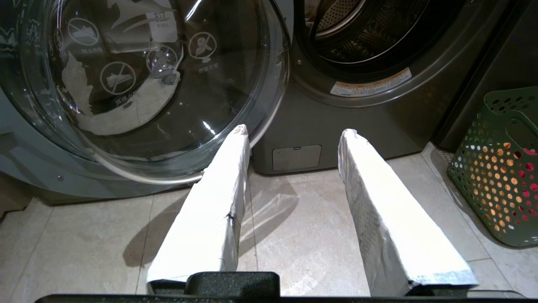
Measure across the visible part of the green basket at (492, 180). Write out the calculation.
Actual size ~ 42.4 cm
Edges: (492, 91), (492, 234)
Apparent size = 234 - 91 = 143 px
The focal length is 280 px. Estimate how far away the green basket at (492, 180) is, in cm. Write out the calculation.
Distance = focal length * actual size / apparent size = 280 * 42.4 / 143 = 83.0 cm
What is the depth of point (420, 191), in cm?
94.2
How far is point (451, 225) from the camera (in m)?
0.855
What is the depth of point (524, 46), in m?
0.740
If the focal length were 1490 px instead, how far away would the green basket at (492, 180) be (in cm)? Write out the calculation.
Distance = focal length * actual size / apparent size = 1490 * 42.4 / 143 = 441.8 cm
